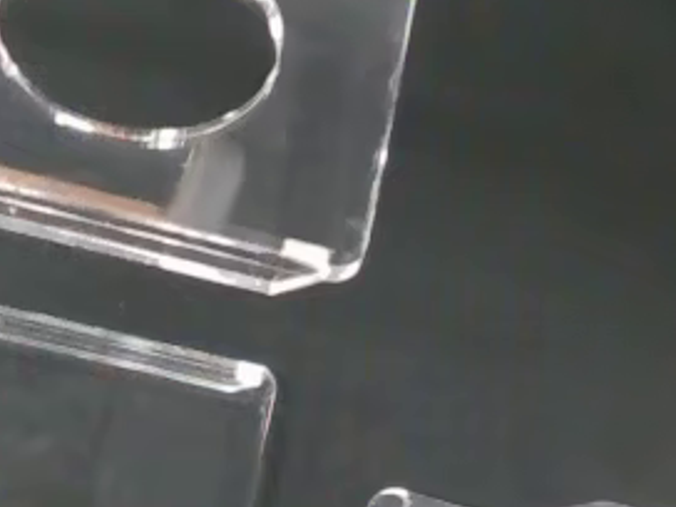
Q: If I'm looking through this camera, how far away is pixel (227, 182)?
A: 0.232 m
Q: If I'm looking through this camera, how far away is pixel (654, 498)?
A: 0.429 m
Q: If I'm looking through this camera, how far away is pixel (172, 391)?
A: 0.417 m
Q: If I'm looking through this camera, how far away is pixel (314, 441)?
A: 0.418 m
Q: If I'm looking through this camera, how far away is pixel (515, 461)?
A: 0.426 m
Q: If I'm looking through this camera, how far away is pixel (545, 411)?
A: 0.437 m
